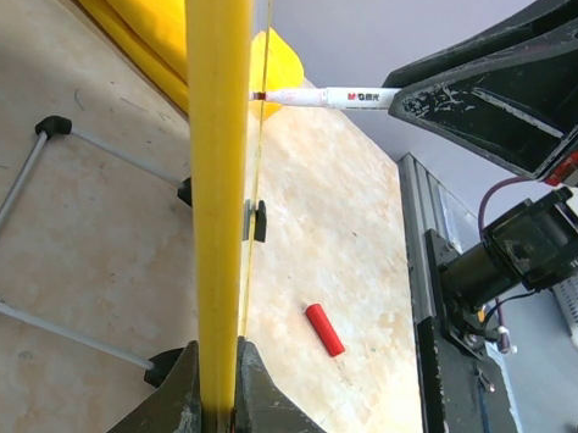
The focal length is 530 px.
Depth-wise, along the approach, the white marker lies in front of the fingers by 6 inches.
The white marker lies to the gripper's right.
